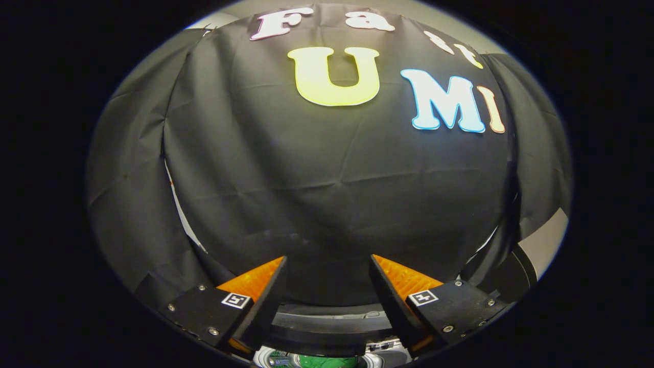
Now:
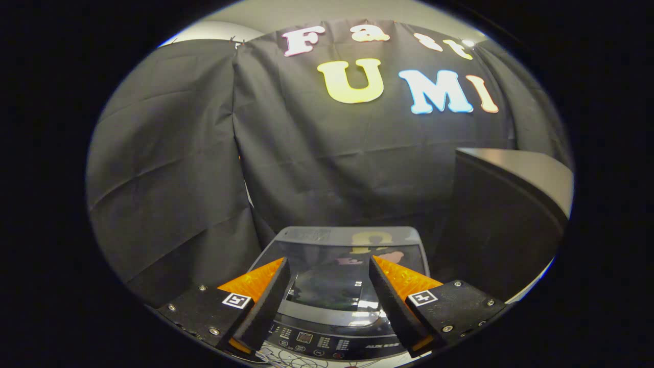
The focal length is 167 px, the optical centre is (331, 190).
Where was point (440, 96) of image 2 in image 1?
[451, 108]
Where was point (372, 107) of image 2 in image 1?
[360, 114]
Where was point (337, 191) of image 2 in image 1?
[301, 233]
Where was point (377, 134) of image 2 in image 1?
[363, 155]
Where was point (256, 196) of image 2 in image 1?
[199, 234]
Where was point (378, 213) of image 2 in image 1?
[355, 256]
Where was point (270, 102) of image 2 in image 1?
[212, 102]
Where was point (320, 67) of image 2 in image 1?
[292, 53]
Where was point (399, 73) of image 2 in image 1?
[402, 72]
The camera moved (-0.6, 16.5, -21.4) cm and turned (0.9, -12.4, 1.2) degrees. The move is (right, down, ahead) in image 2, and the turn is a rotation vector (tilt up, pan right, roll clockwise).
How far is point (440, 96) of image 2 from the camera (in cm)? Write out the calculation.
In image 1: (451, 108)
Lens distortion: too large to triangulate
Depth ~ 54.7 cm
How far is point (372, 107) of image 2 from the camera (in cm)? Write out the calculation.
In image 1: (360, 114)
Lens distortion: too large to triangulate
Depth ~ 63.6 cm
